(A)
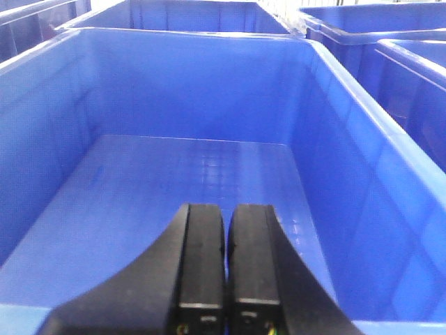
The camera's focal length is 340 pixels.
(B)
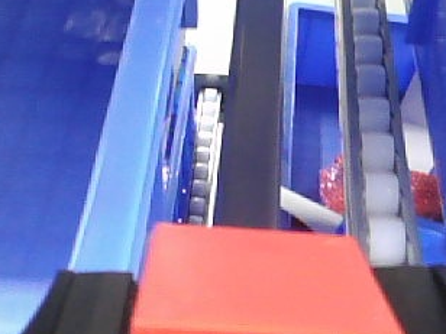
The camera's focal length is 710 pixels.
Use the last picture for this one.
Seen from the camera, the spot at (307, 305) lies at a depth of 0.09 m.
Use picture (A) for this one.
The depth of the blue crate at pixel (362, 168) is 0.27 m.
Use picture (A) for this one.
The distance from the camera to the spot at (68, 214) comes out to 0.37 m.
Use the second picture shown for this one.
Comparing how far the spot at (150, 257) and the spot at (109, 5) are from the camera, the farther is the spot at (109, 5).
